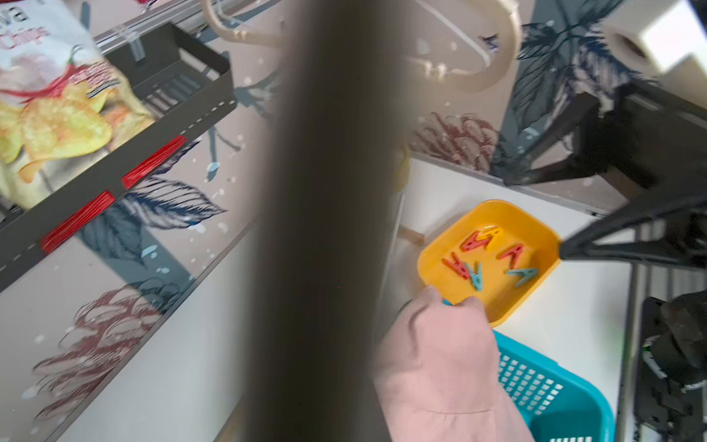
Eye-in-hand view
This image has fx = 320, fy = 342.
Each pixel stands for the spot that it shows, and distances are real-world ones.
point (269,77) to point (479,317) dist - 63 centimetres
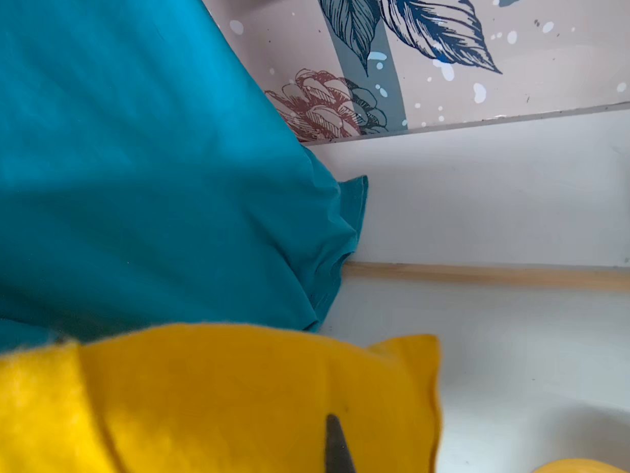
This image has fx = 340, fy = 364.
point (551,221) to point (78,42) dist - 48 centimetres
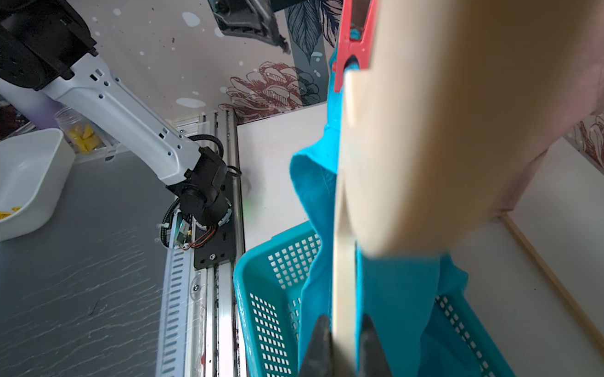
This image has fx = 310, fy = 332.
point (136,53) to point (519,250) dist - 85 centimetres
